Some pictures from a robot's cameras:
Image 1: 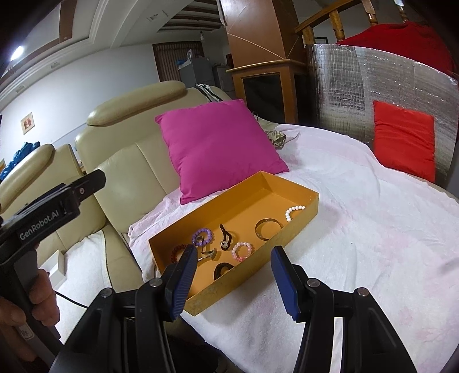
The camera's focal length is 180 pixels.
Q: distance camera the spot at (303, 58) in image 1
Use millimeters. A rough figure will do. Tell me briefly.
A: 746 mm.
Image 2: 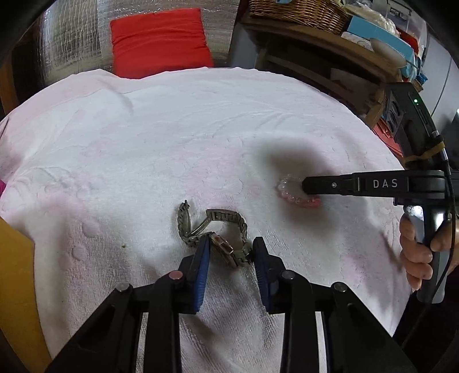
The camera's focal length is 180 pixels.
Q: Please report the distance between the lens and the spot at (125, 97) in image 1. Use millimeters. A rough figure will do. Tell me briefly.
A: Maybe 569 mm.
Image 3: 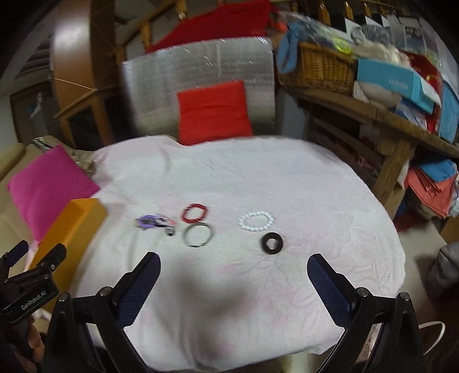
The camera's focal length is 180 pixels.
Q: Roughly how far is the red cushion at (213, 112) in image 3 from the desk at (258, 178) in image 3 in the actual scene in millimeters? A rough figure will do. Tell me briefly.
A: The distance is about 601 mm.
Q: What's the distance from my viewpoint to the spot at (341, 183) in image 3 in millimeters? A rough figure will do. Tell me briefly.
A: Roughly 462 mm from the viewpoint.
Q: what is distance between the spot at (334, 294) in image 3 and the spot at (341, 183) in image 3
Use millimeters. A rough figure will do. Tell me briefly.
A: 495 mm
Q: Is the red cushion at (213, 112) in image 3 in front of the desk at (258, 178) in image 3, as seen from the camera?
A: No.
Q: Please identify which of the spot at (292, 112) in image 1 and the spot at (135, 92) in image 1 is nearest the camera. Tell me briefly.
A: The spot at (135, 92) in image 1 is closest.
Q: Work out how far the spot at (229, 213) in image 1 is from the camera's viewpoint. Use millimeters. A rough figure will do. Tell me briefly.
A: About 472 mm from the camera.
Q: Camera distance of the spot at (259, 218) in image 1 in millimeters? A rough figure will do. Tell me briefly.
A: It's 434 mm away.
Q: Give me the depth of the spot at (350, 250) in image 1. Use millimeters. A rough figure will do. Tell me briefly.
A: It's about 302 mm away.
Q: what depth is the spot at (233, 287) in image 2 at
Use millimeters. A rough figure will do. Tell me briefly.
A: 117 mm or so.
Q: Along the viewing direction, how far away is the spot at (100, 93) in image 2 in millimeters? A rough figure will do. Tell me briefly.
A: Maybe 246 mm.
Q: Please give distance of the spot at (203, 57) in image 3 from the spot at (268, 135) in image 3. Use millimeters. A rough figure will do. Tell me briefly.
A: Looks like 691 mm.
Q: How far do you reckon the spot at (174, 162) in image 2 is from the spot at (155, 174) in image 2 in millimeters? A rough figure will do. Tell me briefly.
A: approx 24 mm
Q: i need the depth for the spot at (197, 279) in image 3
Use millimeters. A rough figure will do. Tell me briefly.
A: Looks like 286 mm.
